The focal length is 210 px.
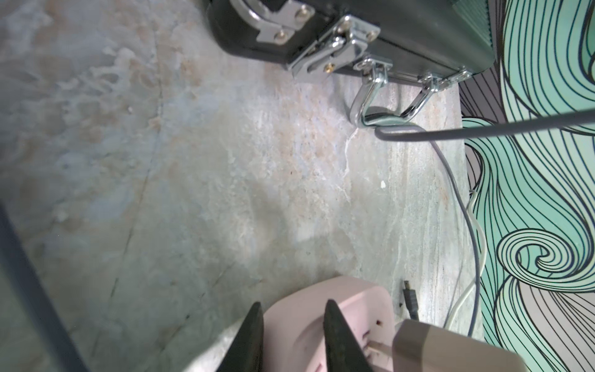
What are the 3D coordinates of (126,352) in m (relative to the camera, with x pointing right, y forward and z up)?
(-0.061, 0.075, -0.055)

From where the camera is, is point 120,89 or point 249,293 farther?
point 249,293

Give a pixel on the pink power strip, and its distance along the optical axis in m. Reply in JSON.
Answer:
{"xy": [360, 299], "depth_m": 0.117}

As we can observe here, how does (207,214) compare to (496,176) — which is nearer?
(207,214)

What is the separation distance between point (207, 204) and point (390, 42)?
0.124 metres

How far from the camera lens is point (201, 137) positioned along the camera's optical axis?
94 mm

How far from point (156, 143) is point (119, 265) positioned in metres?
0.044

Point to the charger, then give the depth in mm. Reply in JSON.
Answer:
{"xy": [451, 347], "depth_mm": 89}

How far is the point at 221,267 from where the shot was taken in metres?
0.098

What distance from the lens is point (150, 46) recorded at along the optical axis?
8.3cm

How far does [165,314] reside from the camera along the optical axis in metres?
0.083

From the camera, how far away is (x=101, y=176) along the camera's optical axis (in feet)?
0.239

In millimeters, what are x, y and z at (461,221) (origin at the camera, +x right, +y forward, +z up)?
(285, 352, -49)

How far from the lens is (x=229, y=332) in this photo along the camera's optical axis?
99 millimetres

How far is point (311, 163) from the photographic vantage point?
0.137 meters

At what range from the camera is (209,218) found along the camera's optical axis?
3.75 inches

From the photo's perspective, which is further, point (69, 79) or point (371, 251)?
point (371, 251)

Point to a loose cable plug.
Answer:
[409,298]

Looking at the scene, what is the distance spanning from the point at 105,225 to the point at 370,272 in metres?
0.175

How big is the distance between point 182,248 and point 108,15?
86 mm
